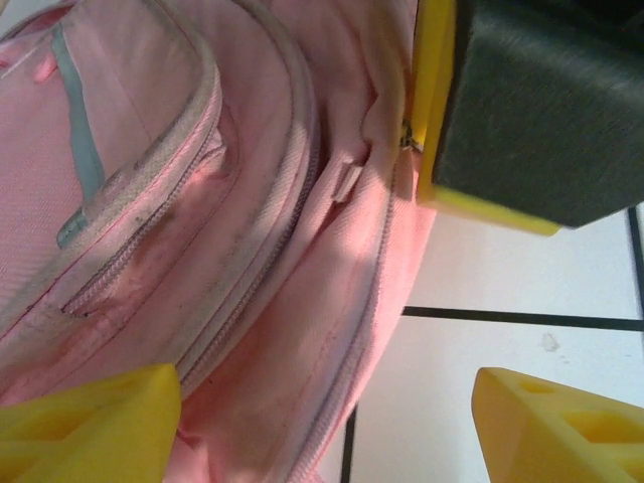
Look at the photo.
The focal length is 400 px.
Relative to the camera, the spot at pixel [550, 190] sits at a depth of 8.5cm.
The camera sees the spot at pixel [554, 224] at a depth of 9.6cm.
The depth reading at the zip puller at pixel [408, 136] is 10.8cm.
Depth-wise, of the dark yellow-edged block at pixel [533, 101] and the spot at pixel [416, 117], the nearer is the dark yellow-edged block at pixel [533, 101].
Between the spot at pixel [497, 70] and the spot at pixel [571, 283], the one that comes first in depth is the spot at pixel [497, 70].
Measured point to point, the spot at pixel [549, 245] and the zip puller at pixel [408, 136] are 8.4cm apart.
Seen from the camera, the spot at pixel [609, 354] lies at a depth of 13.4cm.
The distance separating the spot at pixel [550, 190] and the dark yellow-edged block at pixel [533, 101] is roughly 2.7cm.
